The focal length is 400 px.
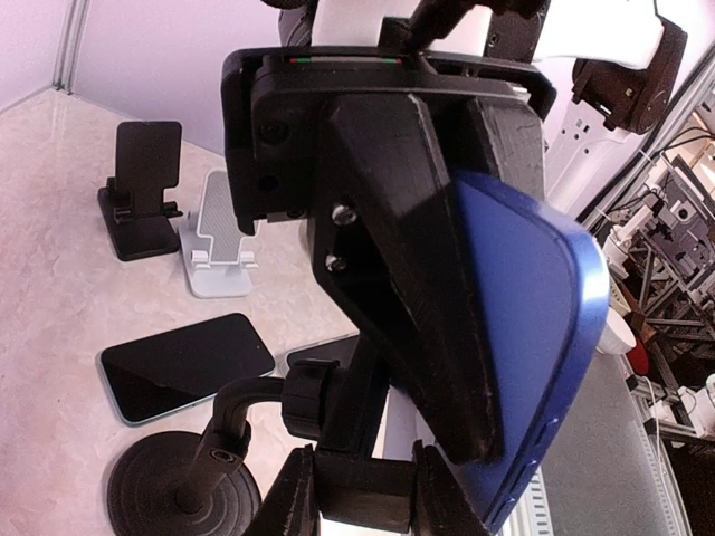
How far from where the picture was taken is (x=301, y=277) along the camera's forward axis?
1.502 feet

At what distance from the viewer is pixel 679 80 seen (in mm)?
491

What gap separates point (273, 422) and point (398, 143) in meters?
0.293

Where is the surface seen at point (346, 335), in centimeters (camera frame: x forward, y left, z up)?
(41.5, 1.2, -7.1)

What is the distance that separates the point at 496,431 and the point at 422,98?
72mm

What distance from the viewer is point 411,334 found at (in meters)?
0.095

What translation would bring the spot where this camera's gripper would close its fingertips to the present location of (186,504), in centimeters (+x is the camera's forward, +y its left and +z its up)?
(12.3, 11.8, -10.9)

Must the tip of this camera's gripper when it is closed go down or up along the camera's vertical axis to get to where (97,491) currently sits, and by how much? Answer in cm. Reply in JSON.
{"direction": "down", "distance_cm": 10.2}

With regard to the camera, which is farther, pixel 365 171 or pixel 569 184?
pixel 569 184

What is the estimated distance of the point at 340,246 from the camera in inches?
3.96

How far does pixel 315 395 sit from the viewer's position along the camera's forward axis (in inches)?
4.10

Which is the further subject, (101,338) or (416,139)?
(101,338)

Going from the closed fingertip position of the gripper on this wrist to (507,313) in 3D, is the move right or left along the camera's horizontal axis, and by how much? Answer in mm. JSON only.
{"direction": "right", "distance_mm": 24}

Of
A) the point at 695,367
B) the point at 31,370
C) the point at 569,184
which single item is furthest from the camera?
the point at 695,367

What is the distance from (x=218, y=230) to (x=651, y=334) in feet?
11.790

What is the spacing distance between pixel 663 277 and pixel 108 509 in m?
4.361

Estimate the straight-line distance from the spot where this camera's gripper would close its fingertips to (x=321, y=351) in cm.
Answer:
29.0

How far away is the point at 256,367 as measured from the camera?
0.334 meters

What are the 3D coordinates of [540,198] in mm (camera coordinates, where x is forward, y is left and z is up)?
(80, -40, 16)

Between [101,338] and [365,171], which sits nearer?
[365,171]

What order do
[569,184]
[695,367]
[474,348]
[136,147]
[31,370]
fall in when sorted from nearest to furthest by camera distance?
1. [474,348]
2. [31,370]
3. [136,147]
4. [569,184]
5. [695,367]

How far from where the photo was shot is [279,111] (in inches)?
3.16

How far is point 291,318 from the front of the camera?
15.96 inches

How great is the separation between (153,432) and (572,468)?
1.627 ft

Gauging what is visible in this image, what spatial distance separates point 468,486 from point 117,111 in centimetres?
75.1

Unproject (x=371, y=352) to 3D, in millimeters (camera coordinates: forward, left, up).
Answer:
(113, -4, -24)

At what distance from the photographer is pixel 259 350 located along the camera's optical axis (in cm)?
34.9
